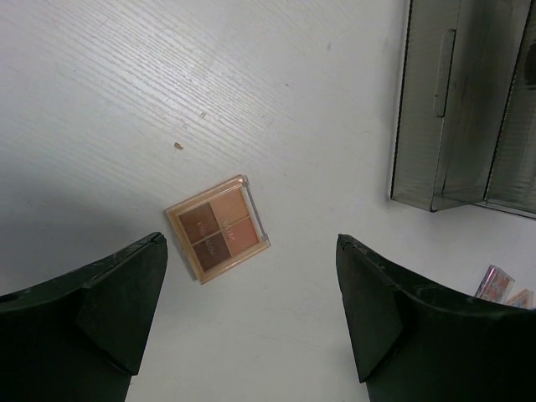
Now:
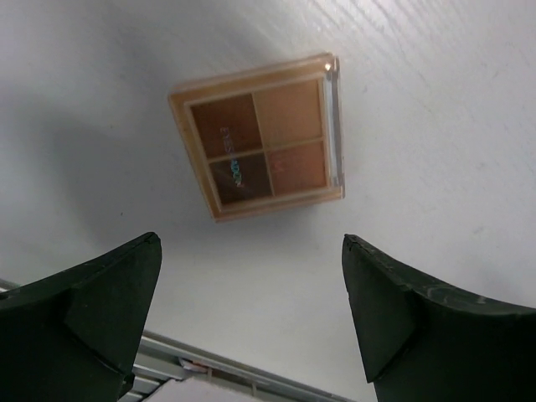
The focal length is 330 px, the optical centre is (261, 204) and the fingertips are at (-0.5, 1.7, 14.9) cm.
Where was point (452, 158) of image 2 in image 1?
[316, 209]
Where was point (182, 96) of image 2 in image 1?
[173, 211]
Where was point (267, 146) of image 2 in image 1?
[222, 227]
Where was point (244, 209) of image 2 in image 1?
[217, 270]
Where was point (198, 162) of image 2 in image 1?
[186, 247]
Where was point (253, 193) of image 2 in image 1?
[220, 258]
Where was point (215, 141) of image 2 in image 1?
[195, 231]
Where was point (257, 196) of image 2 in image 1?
[223, 259]
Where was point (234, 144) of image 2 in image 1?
[205, 230]
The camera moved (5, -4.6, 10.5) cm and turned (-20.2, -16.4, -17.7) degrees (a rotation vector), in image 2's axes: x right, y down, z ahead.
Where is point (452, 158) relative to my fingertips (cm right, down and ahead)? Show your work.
Same point in image 1: (316, 209)
Lens distortion: small
With the camera's turn undone = (316, 209) rotated by (20.2, 16.4, 17.7) degrees = (441, 120)
Shift in y = 120 − 158 = -38 px
Pixels from centre = 120 − 204 = -84 px
Depth = (focal length × move down − pixels from centre × move ahead) / shift = (330 × (-4.6) − (-84) × 10.5) / (-38) = (-1518 − (-882)) / (-38) = -636 / (-38) = 16.7 cm
Right of the camera = (x − centre x) × depth / focal length = (452 − 261) × 16.7 / 330 = 9.7 cm
Down from the camera = (y − centre y) × depth / focal length = (158 − 204) × 16.7 / 330 = -2.3 cm
From the fingertips = (right, down, depth) − fingertips = (9.7, -2.3, 16.7) − (-0.5, 1.7, 14.9) = (10.2, -4.0, 1.8) cm
Would closing now pinch that exact spot? no
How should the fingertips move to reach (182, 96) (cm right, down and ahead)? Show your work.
Same point in image 1: (173, 211)
Lens distortion: small
With the camera's turn undone = (173, 211) rotated by (20.2, 16.4, 17.7) degrees = (287, 79)
Shift in x = 287 − 182 = 105 px
Pixels from centre = 287 − 261 = 26 px
Depth = (focal length × move right − pixels from centre × move ahead) / shift = (330 × 5 − 26 × 10.5) / 105 = (1650 − 273) / 105 = 1377 / 105 = 13.1 cm
Right of the camera = (x − centre x) × depth / focal length = (182 − 261) × 13.1 / 330 = -3.1 cm
Down from the camera = (y − centre y) × depth / focal length = (96 − 204) × 13.1 / 330 = -4.3 cm
From the fingertips = (right, down, depth) − fingertips = (-3.1, -4.3, 13.1) − (-0.5, 1.7, 14.9) = (-2.6, -6.0, -1.8) cm
Would closing now pinch that exact spot? no
